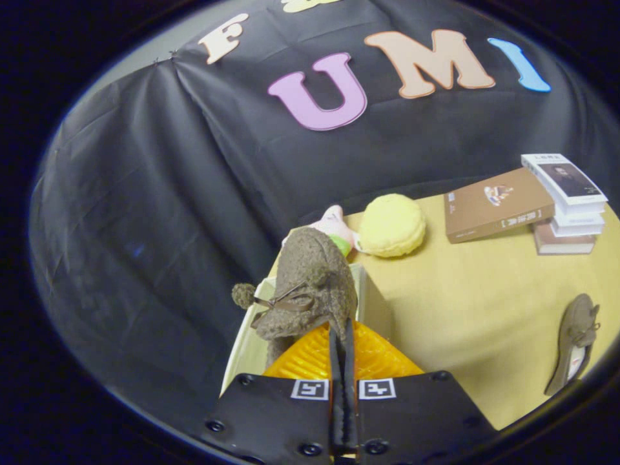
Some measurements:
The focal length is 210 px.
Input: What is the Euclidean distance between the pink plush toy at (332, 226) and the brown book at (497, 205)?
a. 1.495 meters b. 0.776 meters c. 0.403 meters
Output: c
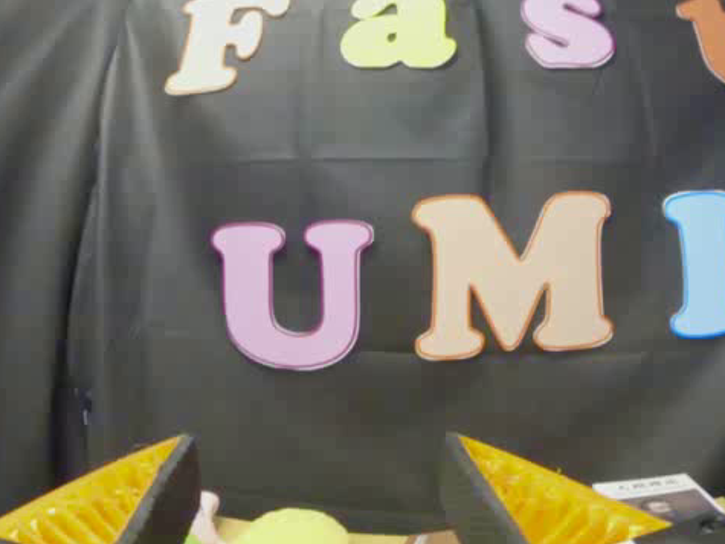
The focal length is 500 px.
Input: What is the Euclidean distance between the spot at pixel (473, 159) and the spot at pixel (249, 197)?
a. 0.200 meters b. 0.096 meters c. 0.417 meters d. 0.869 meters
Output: c
